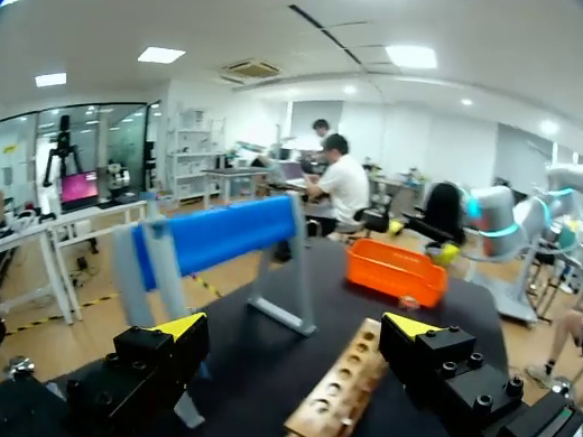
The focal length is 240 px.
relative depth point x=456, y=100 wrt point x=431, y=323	270 centimetres
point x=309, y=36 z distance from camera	234 centimetres
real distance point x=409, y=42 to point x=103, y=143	592 centimetres
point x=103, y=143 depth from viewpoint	392 centimetres
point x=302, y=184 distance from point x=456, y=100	348 centimetres
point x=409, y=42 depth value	195 centimetres
